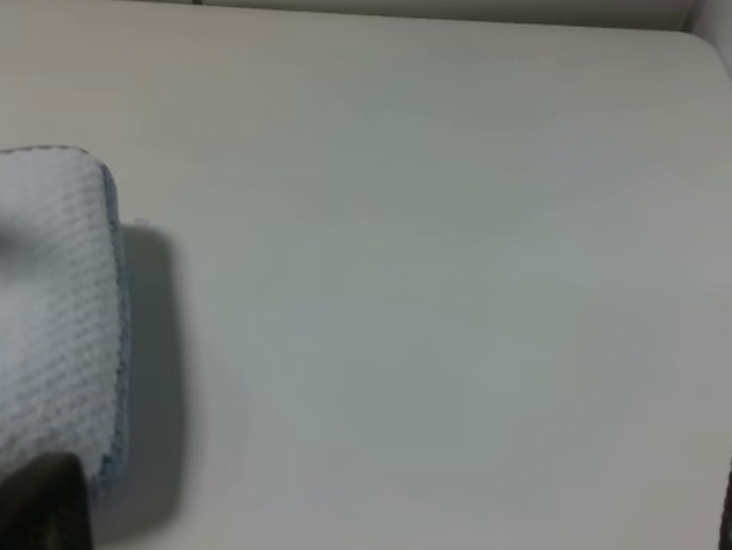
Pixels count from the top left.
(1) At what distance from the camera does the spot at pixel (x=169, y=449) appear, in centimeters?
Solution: Roughly 40.9 centimeters from the viewpoint.
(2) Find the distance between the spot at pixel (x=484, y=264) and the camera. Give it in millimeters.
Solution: Around 508 millimeters.
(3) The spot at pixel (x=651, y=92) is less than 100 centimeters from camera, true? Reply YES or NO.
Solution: YES
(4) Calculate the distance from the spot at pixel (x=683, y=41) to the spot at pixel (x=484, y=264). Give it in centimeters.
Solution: I get 32.0 centimeters.
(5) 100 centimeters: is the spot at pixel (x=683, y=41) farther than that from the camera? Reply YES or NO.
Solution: NO
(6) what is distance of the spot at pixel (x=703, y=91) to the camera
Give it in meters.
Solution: Around 0.645 meters.
